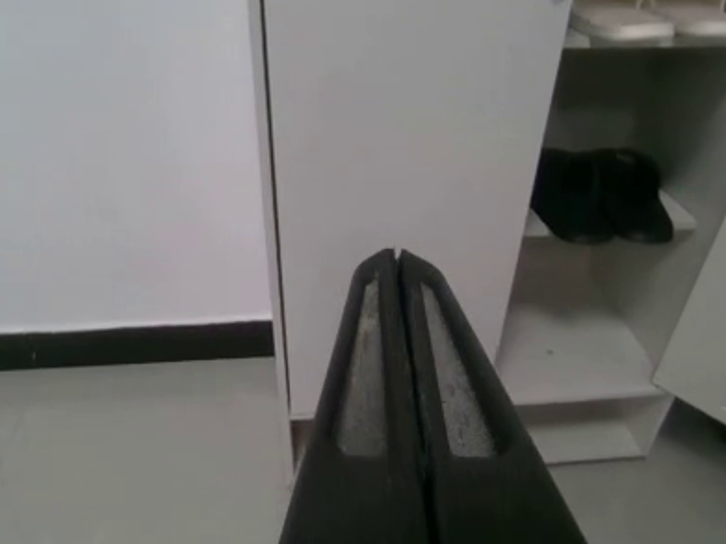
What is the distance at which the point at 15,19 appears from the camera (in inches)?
25.26

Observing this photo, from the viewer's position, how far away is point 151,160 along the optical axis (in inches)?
29.40

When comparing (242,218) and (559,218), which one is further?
(242,218)

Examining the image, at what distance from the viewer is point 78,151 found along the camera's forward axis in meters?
0.73

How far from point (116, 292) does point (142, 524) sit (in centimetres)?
31.6

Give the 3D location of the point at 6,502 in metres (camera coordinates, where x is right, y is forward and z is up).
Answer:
(-0.445, 0.733, -0.287)

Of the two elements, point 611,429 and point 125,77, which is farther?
point 611,429

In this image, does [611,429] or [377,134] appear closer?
[377,134]

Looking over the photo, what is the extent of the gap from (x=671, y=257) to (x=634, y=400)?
0.20 meters

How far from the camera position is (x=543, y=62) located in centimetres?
48.1

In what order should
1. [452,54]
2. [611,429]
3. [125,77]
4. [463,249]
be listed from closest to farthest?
[452,54], [463,249], [125,77], [611,429]

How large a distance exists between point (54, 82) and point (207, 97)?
0.17 metres

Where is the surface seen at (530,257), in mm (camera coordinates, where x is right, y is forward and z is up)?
(251, 928, 21)

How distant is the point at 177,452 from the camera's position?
0.80 m

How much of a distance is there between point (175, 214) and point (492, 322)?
43.0 centimetres

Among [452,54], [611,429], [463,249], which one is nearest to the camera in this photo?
[452,54]

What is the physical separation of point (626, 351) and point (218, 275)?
0.56m

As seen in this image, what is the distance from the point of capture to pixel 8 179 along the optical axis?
0.73 metres

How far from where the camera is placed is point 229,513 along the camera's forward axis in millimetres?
732

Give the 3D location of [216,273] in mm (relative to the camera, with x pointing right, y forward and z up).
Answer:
(-207, 853, -3)

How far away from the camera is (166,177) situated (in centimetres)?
76.2

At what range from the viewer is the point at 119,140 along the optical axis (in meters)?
0.73

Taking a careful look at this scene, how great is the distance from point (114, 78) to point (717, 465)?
91.5cm
